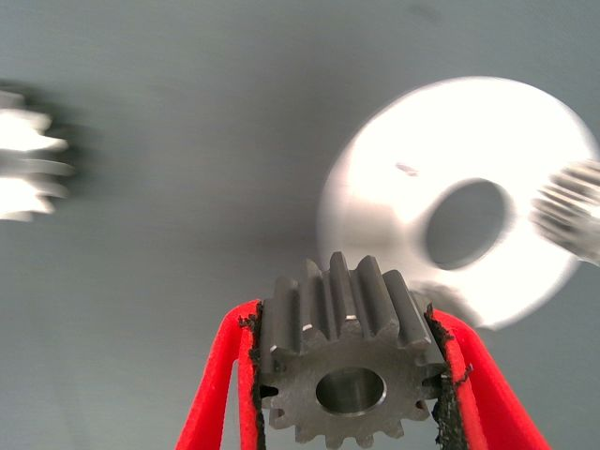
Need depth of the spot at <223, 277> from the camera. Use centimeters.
Its depth is about 19.4 centimeters.
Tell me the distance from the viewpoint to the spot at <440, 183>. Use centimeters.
Estimated at 17.8 centimeters.
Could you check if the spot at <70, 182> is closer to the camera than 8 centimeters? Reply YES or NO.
NO
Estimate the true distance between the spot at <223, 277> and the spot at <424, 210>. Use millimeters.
Somewhere around 109 millimeters.
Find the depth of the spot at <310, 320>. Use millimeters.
It's roughly 75 millimeters from the lens.
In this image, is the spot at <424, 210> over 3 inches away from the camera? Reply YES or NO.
YES
